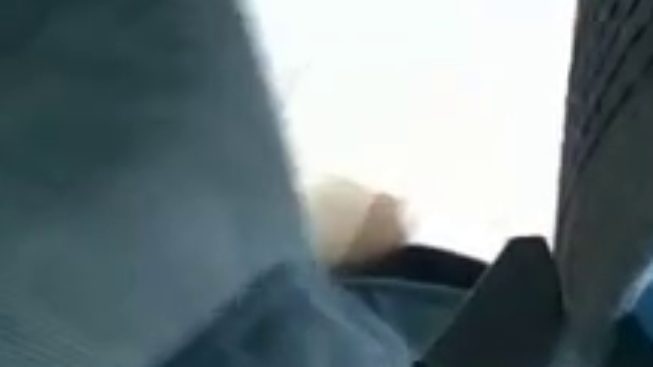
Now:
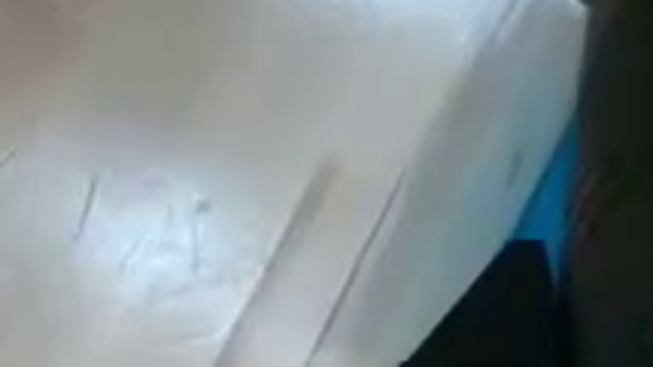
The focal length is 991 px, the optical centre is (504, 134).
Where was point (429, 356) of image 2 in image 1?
on the gripper
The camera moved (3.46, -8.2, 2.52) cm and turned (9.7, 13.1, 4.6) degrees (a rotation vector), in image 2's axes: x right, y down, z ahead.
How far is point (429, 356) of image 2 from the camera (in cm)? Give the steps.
In image 1: it moves with the camera, so can't triangulate
Depth: about 7.6 cm
